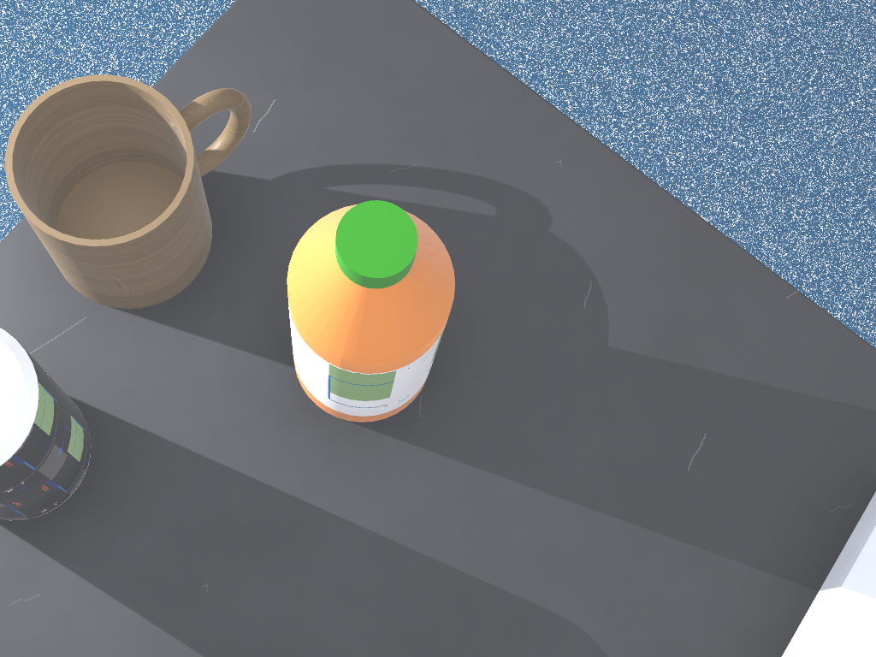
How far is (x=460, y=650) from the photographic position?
1.924 feet

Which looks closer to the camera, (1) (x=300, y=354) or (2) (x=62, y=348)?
(1) (x=300, y=354)

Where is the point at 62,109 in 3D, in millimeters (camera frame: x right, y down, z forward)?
(-167, -98, 558)

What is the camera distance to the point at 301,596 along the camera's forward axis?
0.59m

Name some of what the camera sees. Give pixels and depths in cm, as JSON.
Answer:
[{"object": "mug", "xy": [120, 184], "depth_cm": 62.8}]

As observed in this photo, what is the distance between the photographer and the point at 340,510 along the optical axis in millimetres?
599

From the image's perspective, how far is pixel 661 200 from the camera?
657 mm

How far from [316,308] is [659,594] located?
0.770 feet

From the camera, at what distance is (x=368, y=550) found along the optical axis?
1.952ft

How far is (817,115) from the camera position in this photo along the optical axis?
4.683 feet

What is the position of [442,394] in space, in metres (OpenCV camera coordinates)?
(0.002, 0.033, 0.618)

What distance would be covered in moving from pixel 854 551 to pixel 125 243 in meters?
0.37

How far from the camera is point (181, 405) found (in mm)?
606

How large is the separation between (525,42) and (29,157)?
94.0 centimetres

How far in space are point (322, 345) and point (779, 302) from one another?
270mm

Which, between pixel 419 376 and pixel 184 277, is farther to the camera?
pixel 184 277

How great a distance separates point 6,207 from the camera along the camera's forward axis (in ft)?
4.31
